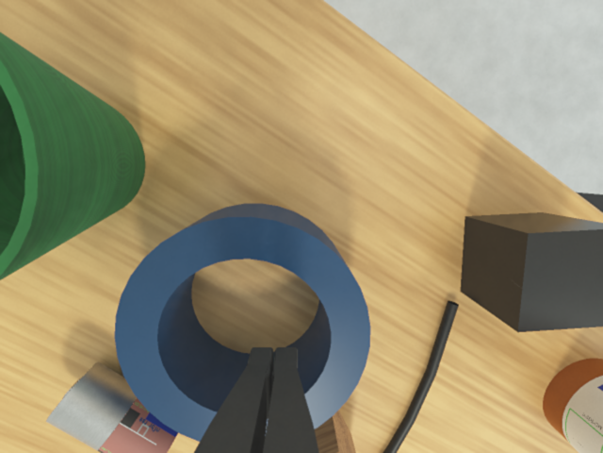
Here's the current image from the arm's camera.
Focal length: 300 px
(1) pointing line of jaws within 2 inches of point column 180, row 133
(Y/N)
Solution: N
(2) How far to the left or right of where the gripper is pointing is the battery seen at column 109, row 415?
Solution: 3.5 inches to the left
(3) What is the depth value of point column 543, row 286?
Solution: 5.3 inches
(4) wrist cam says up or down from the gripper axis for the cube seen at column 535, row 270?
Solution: Up
